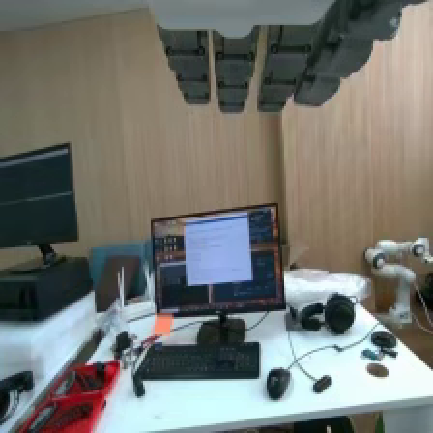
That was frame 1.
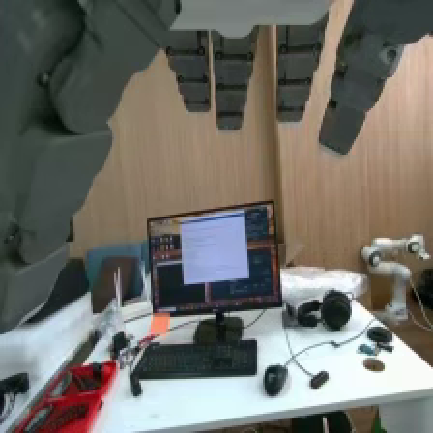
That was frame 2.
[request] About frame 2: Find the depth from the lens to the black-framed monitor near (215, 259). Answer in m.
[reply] ~1.088 m
